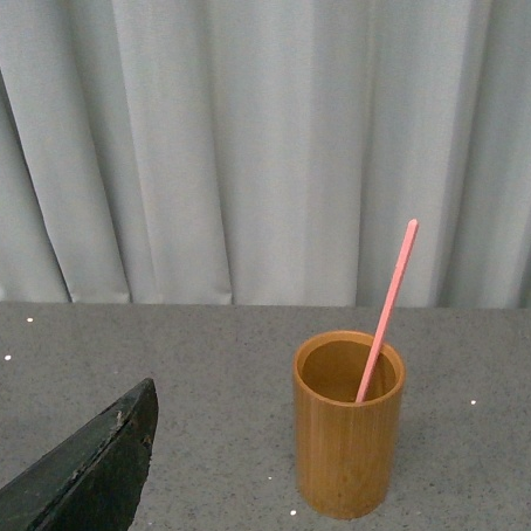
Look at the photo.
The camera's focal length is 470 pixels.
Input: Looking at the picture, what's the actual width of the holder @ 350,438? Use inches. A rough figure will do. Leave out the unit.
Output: 3
